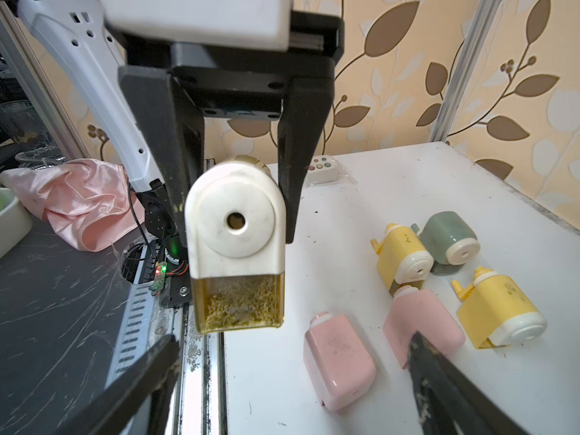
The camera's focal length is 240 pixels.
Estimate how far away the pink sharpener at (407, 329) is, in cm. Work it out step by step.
Physical size: about 8.3 cm
Edge pixels: (387, 340), (446, 310)
Size in pixels = sqrt((446 - 387)^2 + (340 - 310)^2) = 66 px
Distance from the camera = focal length * physical size / size in pixels = 240 * 8.3 / 66 = 30.2 cm
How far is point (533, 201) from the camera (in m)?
0.548
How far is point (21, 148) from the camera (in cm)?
66.4
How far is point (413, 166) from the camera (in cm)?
65.3
